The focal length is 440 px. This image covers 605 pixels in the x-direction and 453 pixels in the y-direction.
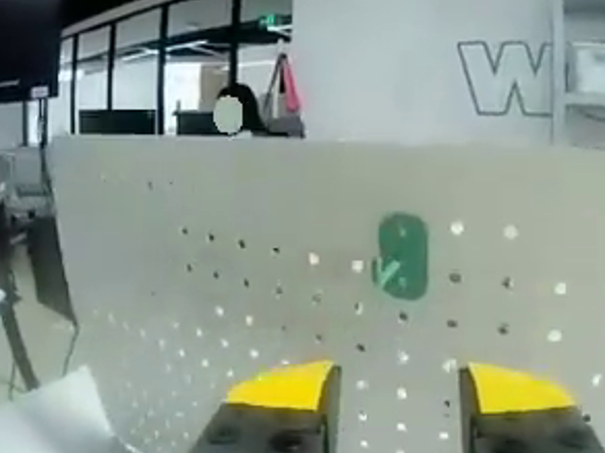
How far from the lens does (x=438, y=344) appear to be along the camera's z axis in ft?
0.702

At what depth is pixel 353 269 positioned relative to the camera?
0.229m

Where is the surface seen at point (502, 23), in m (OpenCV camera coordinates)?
(1.166, -1.203, 2.212)

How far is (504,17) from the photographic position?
2.194 meters

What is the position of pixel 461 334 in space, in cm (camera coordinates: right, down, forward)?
(7.7, 5.6, 20.6)

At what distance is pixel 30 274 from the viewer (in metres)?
3.019

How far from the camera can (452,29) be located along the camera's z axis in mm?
2374

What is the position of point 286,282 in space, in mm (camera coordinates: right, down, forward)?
(-9, 33, 255)

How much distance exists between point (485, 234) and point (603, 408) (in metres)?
0.117

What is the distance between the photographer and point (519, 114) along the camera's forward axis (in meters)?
2.298

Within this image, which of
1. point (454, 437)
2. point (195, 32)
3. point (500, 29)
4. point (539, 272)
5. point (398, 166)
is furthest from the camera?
point (195, 32)

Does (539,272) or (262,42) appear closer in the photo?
(539,272)

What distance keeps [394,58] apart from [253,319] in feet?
8.499

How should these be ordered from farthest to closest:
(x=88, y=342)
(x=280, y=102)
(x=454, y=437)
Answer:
(x=280, y=102) > (x=88, y=342) > (x=454, y=437)

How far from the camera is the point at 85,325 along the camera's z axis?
0.428 m

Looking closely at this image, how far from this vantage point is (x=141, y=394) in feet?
1.299

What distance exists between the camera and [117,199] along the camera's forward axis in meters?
0.333

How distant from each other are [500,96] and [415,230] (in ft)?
8.265

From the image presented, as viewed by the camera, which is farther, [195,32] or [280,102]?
[195,32]

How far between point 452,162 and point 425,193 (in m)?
0.020

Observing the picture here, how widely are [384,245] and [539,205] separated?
0.078m

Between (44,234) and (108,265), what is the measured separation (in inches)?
104.08
